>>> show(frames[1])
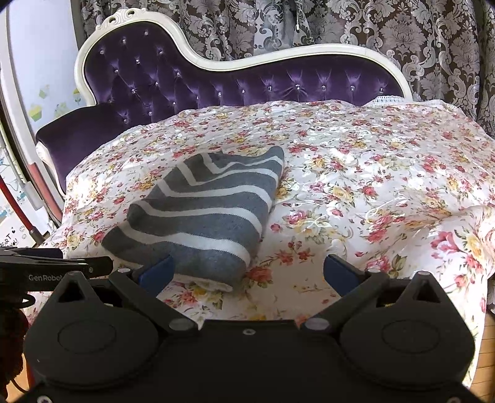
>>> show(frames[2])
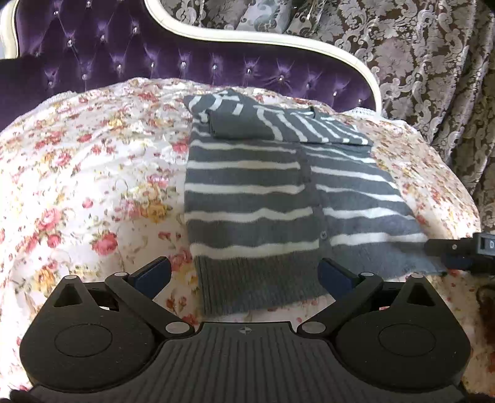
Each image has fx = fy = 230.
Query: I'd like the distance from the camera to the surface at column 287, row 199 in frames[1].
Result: That's 10.6 inches.
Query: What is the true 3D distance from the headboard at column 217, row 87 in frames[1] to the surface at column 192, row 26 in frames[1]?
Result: It's about 10.5 inches.
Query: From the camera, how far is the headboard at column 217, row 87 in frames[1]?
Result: Depth: 28.8 inches.
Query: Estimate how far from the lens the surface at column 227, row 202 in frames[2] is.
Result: 8.3 inches.
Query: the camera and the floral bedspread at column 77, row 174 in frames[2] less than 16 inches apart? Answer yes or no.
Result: yes
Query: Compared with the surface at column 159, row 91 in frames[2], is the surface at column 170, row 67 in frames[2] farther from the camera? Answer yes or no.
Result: yes
